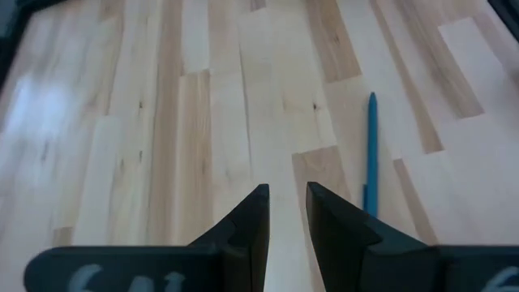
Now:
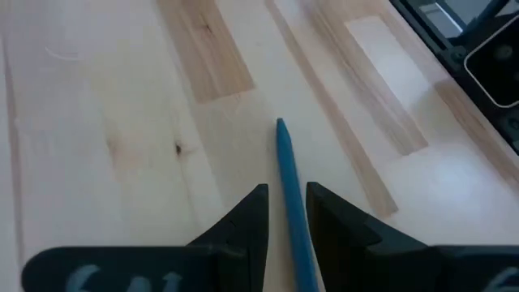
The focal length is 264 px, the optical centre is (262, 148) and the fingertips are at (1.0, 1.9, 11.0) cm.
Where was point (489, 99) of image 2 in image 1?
out of view
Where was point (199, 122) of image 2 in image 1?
[326, 93]
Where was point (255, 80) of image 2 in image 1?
[361, 70]
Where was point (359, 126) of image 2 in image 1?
[429, 98]
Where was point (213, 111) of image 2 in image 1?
[335, 88]
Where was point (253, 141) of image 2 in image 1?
[356, 105]
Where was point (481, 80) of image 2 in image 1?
out of view
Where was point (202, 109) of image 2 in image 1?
[329, 86]
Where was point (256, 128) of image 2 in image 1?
[358, 98]
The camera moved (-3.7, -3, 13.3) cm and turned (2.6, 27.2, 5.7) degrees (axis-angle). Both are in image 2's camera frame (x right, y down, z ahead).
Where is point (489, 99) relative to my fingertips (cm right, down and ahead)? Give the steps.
Same point in image 1: out of view, so can't triangulate
Depth by eye ≈ 17.5 cm
Right of the camera ≈ 15.3 cm
Down from the camera ≈ -3.3 cm
From the fingertips = (right, down, depth) - fingertips = (15.3, -3.3, 17.5) - (1.0, 1.9, 11.0) = (14.3, -5.2, 6.5) cm
Would the fingertips close on that exact spot? no
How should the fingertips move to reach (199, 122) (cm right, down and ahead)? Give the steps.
Same point in image 1: (326, 93)
Lens distortion: small, but the parallax is too slight for a reliable depth
Depth by eye ≈ 15.3 cm
Right of the camera = (x - centre x) · depth / focal length = (199 - 262) · 15.3 / 264 = -3.7 cm
Down from the camera = (y - centre y) · depth / focal length = (122 - 148) · 15.3 / 264 = -1.5 cm
From the fingertips = (right, down, depth) - fingertips = (-3.7, -1.5, 15.3) - (1.0, 1.9, 11.0) = (-4.7, -3.4, 4.3) cm
Would the fingertips close on that exact spot? no
